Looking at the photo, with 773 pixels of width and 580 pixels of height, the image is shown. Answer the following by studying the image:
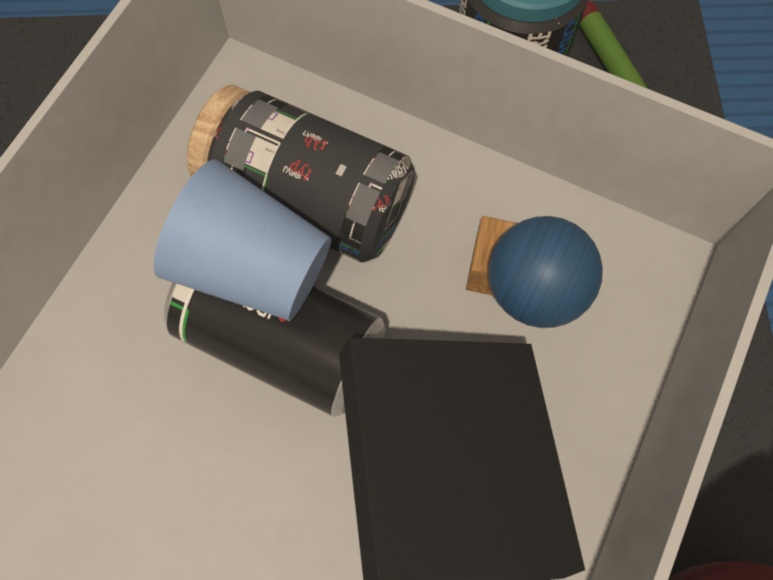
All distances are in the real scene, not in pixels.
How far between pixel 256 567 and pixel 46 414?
0.543 ft

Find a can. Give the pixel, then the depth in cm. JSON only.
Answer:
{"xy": [275, 340], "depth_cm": 45.3}

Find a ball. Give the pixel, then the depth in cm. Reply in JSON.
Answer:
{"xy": [545, 272], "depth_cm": 42.9}

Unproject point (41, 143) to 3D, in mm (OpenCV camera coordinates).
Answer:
(-197, -83, 450)

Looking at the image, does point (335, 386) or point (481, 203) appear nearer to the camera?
point (335, 386)

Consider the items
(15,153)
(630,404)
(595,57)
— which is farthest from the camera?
(595,57)

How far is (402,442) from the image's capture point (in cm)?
40.5

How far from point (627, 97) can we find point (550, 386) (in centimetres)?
18.4

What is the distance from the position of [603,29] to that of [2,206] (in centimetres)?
43.1

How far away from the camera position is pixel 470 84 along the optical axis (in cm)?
51.4

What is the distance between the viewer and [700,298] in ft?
1.715

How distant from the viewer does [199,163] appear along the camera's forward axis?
50.4 centimetres

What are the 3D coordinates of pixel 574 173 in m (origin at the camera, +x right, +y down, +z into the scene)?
(0.130, -0.081, 0.548)

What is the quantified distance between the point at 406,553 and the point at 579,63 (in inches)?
11.31

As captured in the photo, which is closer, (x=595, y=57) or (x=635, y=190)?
(x=635, y=190)

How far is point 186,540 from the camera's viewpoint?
0.474m

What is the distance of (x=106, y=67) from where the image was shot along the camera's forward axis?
47.7 centimetres

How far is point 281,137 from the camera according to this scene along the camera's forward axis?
486 millimetres

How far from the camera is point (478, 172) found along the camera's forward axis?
563 mm
